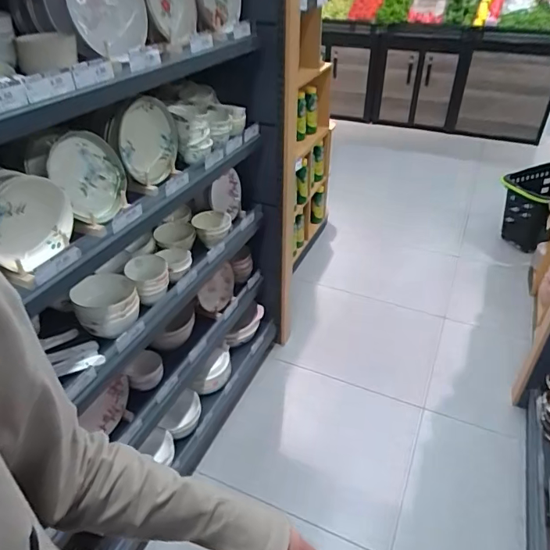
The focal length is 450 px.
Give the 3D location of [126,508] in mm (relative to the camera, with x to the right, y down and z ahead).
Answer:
(-146, 231, 442)

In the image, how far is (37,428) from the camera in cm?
33.5

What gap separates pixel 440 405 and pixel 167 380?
1153 millimetres

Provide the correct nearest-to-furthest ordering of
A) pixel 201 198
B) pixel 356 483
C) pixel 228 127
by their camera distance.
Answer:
pixel 228 127 → pixel 201 198 → pixel 356 483

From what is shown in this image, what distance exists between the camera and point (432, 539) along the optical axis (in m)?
1.42

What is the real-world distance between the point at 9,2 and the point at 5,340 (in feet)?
2.94

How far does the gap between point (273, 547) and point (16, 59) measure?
0.89 m

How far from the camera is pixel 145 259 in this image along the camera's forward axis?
1.24 metres

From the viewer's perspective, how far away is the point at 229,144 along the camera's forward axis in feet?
4.65

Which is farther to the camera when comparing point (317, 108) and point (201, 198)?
point (317, 108)

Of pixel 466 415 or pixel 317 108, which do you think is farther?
pixel 317 108

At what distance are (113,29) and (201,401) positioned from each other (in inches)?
47.61

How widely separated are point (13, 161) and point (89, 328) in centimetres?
41.5

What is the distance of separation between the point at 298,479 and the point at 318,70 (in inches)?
73.64

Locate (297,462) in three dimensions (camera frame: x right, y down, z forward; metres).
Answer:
(0.086, 0.725, 1.729)

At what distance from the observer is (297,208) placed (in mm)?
2462

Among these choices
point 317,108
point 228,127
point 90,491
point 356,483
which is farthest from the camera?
point 317,108

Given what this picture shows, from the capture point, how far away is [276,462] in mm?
1708

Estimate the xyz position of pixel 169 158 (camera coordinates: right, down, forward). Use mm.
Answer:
(-290, -320, 1226)

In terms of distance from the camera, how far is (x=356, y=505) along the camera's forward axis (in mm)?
1576

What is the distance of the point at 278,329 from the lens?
209.6 centimetres

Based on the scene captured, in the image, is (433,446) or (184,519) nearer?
(184,519)

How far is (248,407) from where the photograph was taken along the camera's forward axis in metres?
1.90
